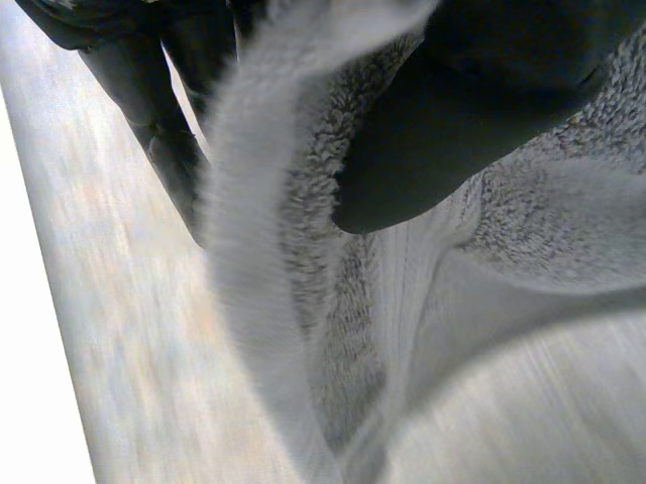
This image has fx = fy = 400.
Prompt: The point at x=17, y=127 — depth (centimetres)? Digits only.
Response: 55.9

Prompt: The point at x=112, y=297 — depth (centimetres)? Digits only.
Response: 51.6

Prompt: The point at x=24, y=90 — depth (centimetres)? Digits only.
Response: 56.3

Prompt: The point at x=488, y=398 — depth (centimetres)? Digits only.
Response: 50.3

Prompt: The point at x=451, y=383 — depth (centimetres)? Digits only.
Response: 50.6

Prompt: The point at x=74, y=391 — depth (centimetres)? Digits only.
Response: 47.8

